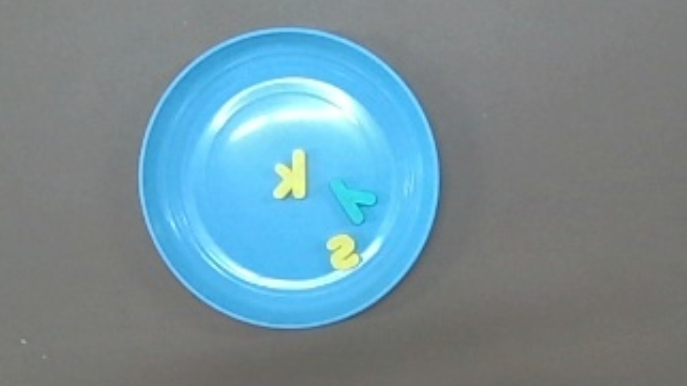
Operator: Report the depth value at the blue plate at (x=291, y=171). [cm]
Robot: 55.8cm
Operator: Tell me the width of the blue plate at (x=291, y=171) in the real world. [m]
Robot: 0.198m
